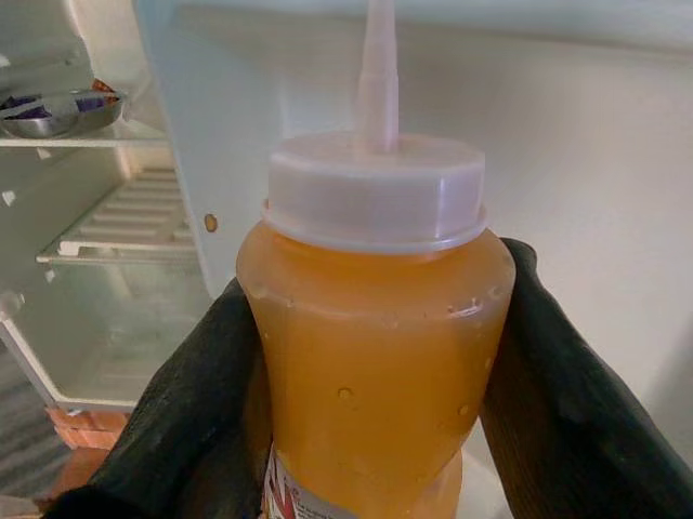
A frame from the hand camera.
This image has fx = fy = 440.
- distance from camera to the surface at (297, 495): 3 inches
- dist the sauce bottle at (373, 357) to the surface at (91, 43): 32 inches
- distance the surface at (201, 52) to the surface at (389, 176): 9 inches
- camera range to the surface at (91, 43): 27 inches
